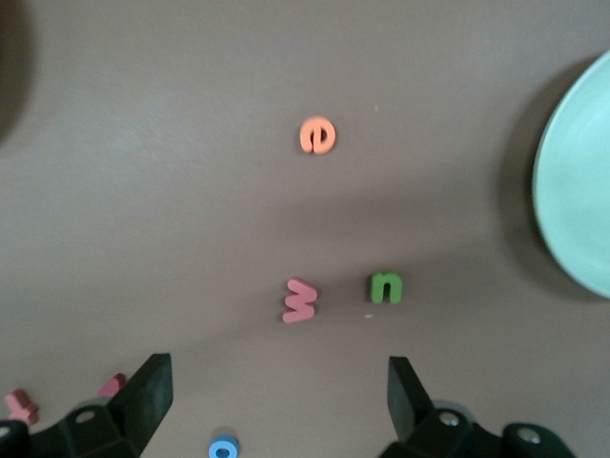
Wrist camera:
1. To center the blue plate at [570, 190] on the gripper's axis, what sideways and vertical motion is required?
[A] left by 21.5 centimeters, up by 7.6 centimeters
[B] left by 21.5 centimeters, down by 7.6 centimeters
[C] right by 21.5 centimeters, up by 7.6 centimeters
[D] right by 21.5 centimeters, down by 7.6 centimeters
[C] right by 21.5 centimeters, up by 7.6 centimeters
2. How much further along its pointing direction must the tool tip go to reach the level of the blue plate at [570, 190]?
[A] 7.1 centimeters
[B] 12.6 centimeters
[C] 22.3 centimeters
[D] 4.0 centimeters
[B] 12.6 centimeters
